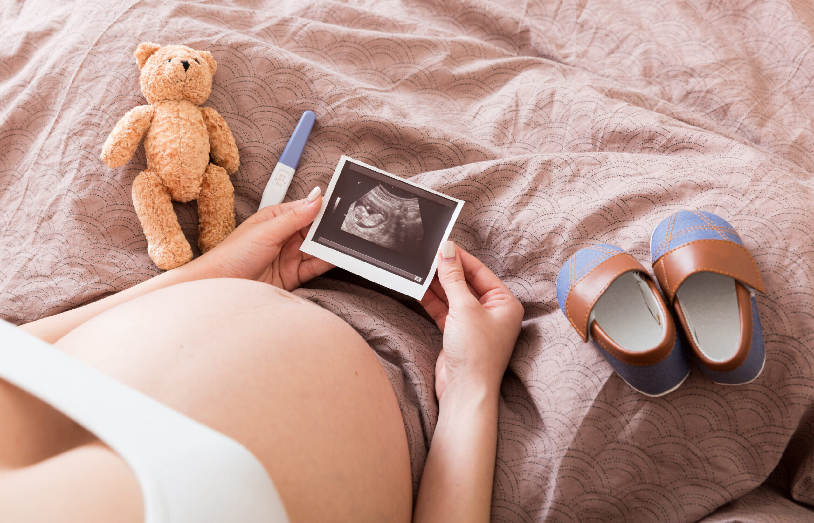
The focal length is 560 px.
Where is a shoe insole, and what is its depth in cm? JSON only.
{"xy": [711, 314], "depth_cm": 38.4}
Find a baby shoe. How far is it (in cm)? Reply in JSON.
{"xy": [711, 292], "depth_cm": 38.9}
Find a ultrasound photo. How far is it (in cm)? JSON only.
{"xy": [382, 226], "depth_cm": 47.7}
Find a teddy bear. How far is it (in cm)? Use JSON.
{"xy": [176, 152], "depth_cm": 43.1}
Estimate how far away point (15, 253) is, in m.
0.45
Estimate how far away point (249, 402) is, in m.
0.30
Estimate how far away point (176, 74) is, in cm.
43.3
